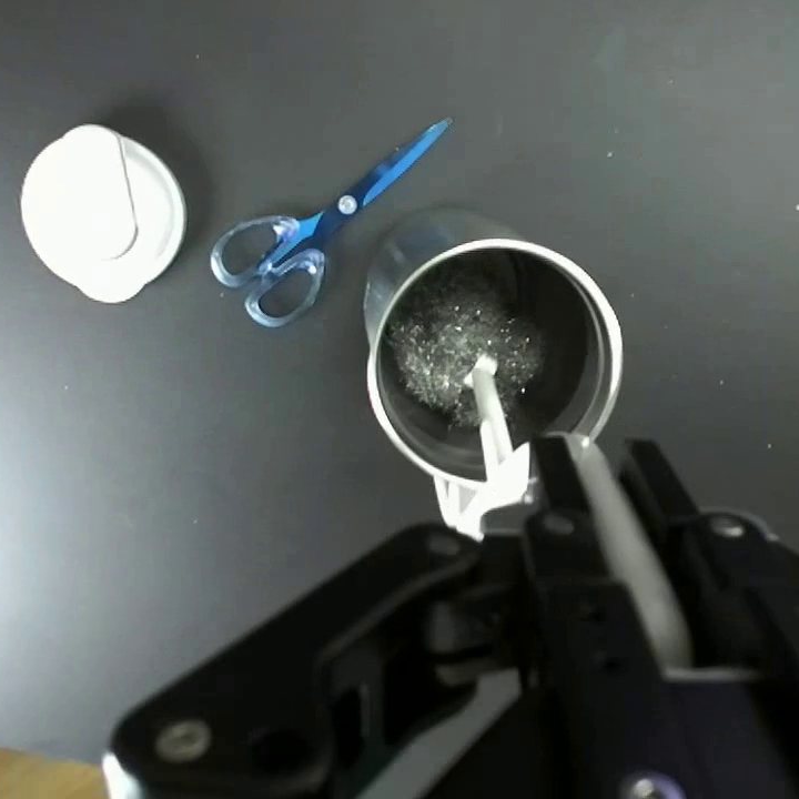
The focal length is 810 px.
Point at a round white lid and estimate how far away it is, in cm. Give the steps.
Location: (104, 203)
Edges: (47, 266), (155, 157)
Span in the image = √((155 − 47)² + (266 − 157)²) = 153 px
Actual span ≈ 8.7 cm
Depth = focal length × actual span / span in the image = 810 × 8.7 / 153 = 46.1 cm
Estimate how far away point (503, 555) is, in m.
0.128
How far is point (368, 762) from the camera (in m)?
0.104
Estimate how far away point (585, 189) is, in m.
0.484
